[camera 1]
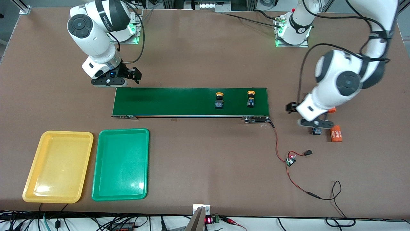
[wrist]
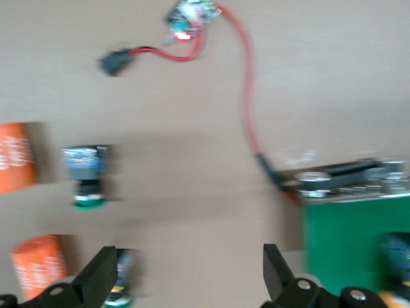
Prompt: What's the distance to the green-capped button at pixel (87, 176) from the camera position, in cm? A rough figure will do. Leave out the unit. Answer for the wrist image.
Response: 30

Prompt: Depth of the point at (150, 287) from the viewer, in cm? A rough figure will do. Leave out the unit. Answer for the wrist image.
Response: 36

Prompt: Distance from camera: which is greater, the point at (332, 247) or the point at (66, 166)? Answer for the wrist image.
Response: point at (66, 166)

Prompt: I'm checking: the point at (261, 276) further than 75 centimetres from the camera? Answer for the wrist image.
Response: No.

